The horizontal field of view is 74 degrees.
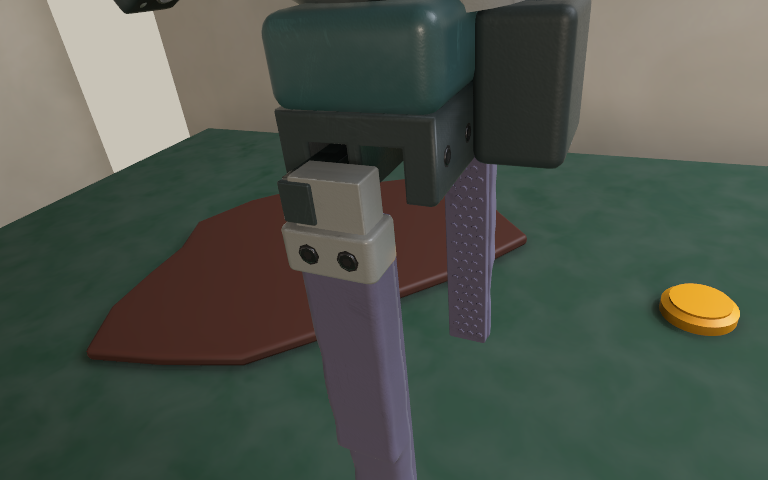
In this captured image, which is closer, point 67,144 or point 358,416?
point 358,416

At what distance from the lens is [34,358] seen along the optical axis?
0.417m

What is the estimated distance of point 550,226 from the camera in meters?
0.523

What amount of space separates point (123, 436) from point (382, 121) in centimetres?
33.1

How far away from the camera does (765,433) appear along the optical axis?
0.297 m

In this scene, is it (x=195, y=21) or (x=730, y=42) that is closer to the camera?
(x=730, y=42)

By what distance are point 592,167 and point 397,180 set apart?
245mm

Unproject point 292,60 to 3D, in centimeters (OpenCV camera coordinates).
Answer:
(-1.9, -3.7, 10.4)

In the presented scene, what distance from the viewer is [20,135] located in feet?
6.534

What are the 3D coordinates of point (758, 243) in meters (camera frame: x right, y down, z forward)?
(0.341, 0.003, 0.463)

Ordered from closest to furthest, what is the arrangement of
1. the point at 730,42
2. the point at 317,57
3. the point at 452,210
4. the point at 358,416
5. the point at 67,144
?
the point at 317,57
the point at 358,416
the point at 452,210
the point at 730,42
the point at 67,144

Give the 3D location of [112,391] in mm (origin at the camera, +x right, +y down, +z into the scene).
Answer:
(-201, 112, 376)

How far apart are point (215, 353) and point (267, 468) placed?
0.110 meters

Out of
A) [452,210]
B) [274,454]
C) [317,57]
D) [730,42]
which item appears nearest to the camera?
[317,57]

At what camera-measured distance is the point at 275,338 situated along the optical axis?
394 mm

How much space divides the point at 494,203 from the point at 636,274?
0.976 feet

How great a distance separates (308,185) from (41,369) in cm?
41.3

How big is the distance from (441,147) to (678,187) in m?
0.566

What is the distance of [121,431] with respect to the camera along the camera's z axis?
34.3 centimetres

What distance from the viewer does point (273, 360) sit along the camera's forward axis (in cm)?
38.9

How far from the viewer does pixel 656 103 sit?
1.158 metres

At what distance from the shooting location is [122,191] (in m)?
0.711
